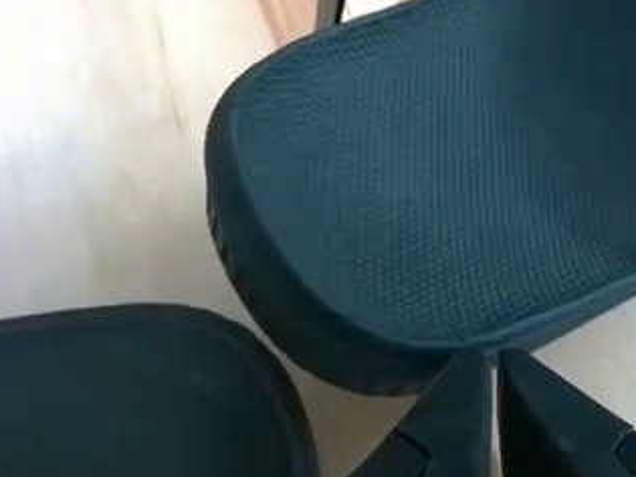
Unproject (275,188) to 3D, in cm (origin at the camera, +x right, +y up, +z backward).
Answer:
(-0.7, 0.8, -11.8)

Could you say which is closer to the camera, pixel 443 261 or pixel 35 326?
pixel 443 261

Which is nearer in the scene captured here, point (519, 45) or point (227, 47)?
point (519, 45)

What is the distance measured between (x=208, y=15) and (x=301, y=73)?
10.4 cm

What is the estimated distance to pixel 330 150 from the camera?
0.122 metres

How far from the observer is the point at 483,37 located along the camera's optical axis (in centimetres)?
13.8

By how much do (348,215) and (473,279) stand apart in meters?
0.025

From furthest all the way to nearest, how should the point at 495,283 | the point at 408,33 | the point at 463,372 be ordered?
the point at 408,33
the point at 495,283
the point at 463,372

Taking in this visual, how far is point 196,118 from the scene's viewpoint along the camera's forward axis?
0.676 ft

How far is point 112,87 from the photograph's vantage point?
207mm

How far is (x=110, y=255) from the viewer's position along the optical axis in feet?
0.614

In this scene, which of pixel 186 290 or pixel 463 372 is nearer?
pixel 463 372

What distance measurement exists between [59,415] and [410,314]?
80 mm

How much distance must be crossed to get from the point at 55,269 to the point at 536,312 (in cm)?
12.7

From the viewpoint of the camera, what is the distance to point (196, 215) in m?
0.194

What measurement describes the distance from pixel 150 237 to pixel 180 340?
0.047 metres

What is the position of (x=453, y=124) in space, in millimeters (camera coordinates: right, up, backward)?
(27, 22, -128)

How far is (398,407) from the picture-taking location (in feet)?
0.567

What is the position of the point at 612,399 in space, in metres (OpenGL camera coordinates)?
(0.067, -0.037, -0.139)

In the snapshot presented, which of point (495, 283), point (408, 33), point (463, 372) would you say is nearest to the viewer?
point (463, 372)

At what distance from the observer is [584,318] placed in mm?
115

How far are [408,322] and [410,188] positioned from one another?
0.026 metres

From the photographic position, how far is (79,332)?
5.97 inches
